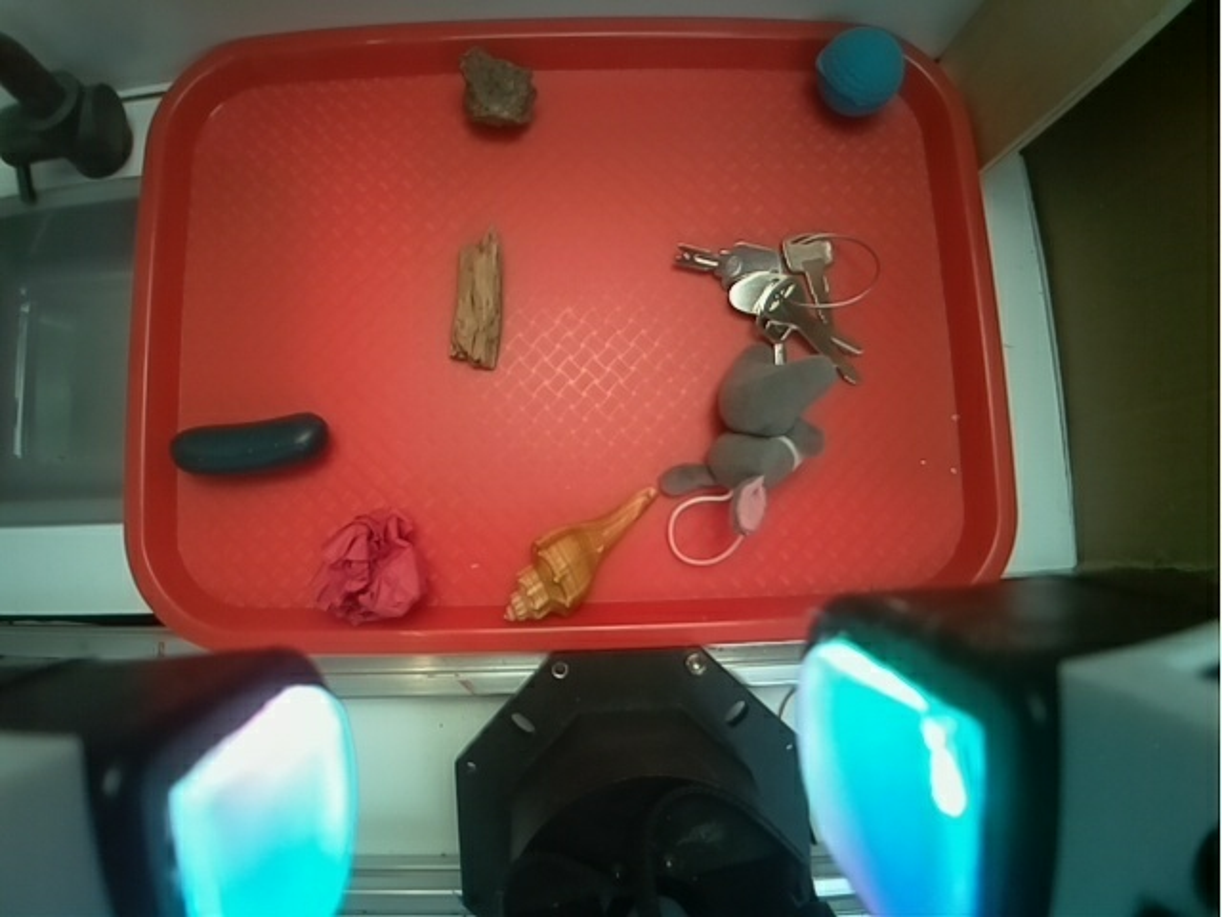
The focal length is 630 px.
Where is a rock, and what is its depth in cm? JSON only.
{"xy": [499, 86], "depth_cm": 29.6}
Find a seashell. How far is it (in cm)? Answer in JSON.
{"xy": [571, 558], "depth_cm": 27.2}
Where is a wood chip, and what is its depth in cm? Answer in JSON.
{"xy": [480, 300], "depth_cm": 28.9}
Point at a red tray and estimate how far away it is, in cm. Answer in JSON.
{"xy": [172, 289], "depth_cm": 29.6}
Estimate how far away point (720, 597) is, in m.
0.294
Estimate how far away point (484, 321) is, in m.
0.290
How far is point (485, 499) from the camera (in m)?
0.296
